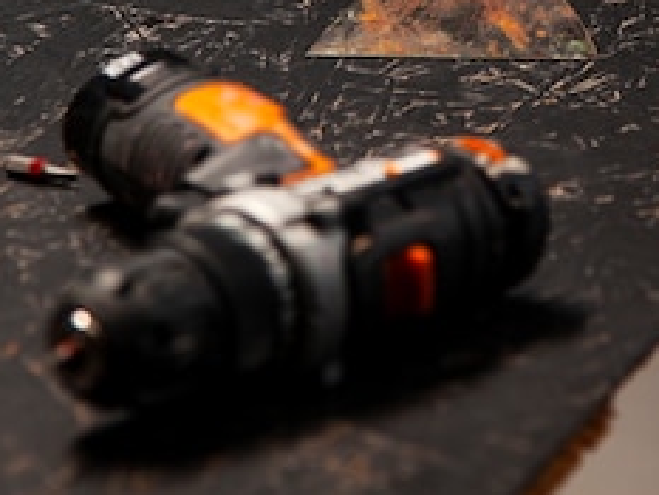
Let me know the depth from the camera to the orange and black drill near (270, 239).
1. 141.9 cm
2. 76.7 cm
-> 1
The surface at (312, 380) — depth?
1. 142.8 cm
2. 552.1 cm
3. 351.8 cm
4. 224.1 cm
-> 1
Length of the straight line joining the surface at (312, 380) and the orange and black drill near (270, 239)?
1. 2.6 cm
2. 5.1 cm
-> 2
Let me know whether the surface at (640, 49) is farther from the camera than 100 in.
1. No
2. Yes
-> 1
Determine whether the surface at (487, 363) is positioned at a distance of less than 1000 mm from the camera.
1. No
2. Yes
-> 1
